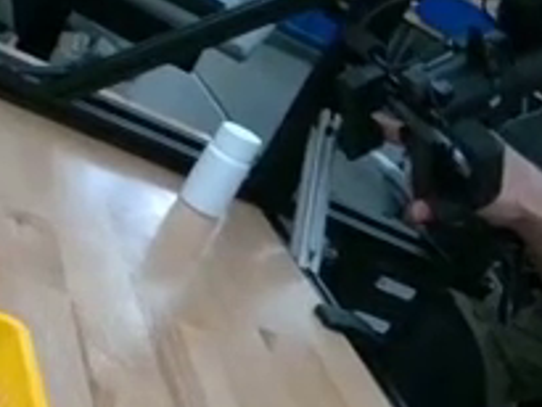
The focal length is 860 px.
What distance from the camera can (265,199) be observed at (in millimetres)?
822

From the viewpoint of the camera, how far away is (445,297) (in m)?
0.94

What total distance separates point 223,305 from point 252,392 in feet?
0.32

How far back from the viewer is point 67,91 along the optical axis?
737 millimetres

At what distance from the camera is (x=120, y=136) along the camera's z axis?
2.488 ft

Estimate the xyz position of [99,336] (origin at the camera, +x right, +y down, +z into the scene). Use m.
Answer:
(-0.090, 0.070, 0.440)

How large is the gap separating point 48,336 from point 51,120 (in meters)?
0.35

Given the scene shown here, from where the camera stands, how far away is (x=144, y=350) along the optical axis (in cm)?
45.6

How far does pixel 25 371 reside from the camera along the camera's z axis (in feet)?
0.89

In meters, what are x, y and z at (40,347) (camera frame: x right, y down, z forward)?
(-0.111, 0.069, 0.399)

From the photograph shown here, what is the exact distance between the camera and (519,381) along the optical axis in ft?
5.28

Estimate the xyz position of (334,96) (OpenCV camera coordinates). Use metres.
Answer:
(0.050, -0.092, 0.799)

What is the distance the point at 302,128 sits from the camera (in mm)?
808

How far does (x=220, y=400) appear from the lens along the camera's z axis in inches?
17.80
